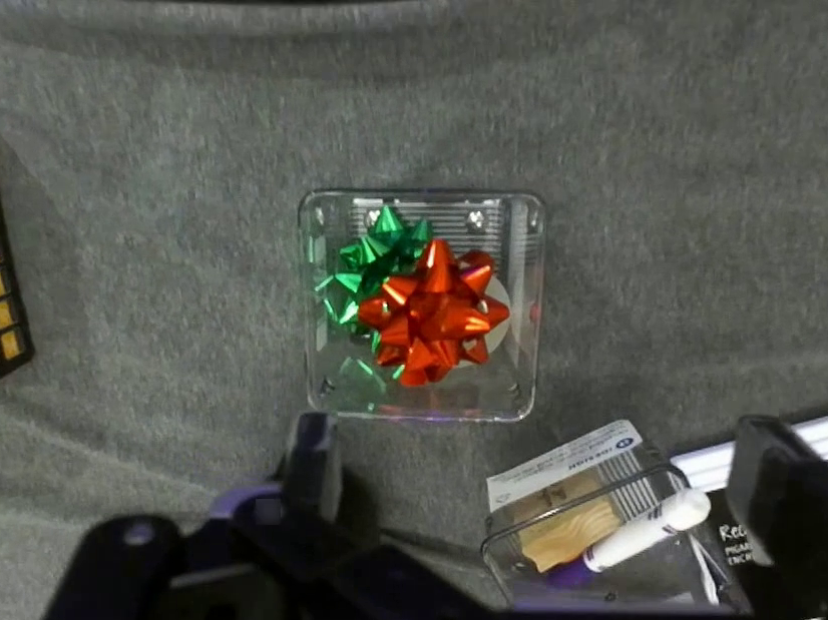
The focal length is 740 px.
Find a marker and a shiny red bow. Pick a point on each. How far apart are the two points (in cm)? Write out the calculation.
Marker: at (680, 512), depth ≈ 32.6 cm
Shiny red bow: at (430, 312), depth ≈ 33.5 cm
Gap in the image plane ≈ 14.2 cm
Depth gap = 33.5 − 32.6 = 0.9 cm
Straight-line distance = √(gap in the image plane² + depth gap²) = √(14.2² + 0.9²) = 14.2 cm
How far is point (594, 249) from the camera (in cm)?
37.9
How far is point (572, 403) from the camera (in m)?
0.41
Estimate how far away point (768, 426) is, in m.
0.15
